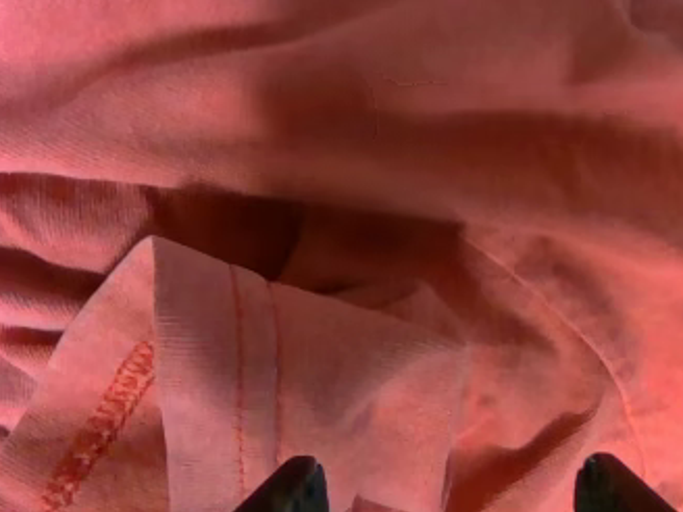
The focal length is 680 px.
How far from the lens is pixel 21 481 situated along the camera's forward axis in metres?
0.152

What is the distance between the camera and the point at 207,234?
0.158 metres

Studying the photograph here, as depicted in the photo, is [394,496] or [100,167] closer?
[100,167]

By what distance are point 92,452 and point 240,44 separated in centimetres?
8.9

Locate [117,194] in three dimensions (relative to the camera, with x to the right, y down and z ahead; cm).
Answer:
(-4.7, -1.3, 15.3)

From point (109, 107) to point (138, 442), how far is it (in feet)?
0.226

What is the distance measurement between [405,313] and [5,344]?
0.293 feet

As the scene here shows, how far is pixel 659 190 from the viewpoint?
15.6 centimetres

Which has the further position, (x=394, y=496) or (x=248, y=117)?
(x=394, y=496)

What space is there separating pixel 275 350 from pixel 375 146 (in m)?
0.049

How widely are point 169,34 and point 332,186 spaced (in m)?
0.045

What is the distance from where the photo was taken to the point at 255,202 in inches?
6.18

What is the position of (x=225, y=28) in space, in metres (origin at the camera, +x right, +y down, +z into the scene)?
(-0.023, -0.046, 0.141)

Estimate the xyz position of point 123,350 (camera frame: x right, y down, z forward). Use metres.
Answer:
(-0.043, 0.019, 0.145)

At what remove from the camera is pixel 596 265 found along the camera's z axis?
0.531 feet

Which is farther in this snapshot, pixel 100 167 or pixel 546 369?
pixel 546 369

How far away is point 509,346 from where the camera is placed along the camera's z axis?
0.169 meters

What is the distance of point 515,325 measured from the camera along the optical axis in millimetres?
167

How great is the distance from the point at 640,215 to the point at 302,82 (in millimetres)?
85

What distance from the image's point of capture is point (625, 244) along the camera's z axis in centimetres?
15.8

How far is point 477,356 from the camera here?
0.554 feet
